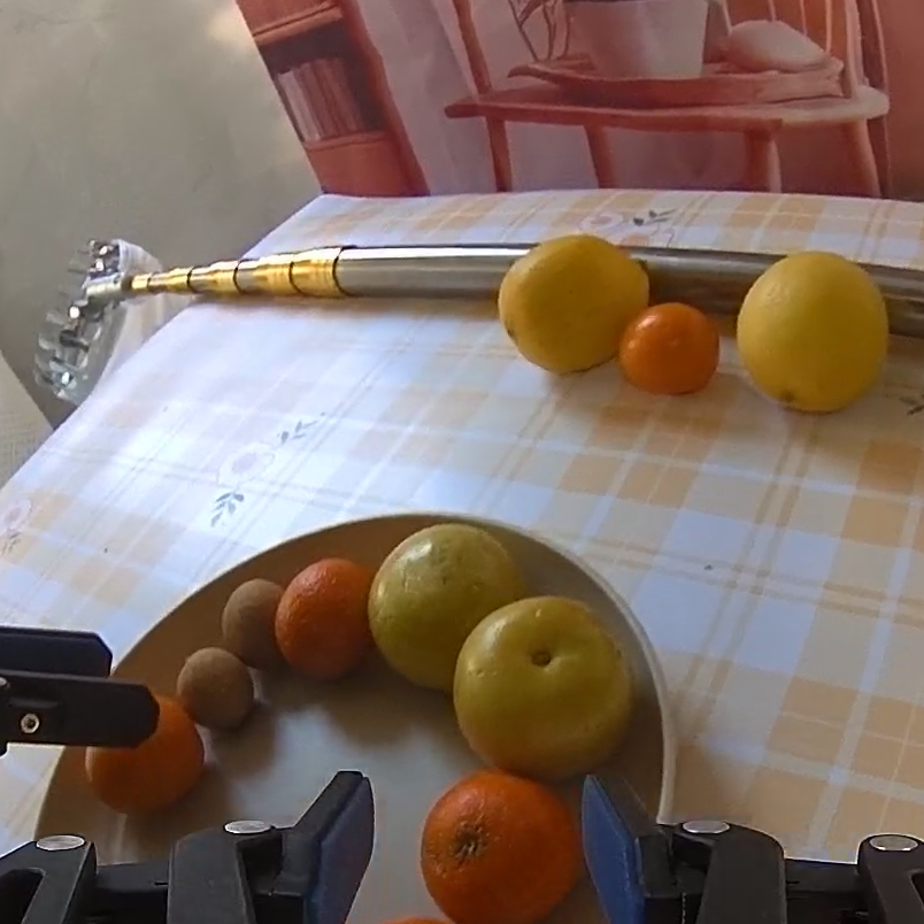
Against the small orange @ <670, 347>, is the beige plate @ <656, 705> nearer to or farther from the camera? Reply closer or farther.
closer

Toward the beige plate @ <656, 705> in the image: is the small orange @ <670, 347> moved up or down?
down

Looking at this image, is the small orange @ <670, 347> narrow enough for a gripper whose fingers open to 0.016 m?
no

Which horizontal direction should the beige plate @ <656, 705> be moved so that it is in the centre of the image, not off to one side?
left

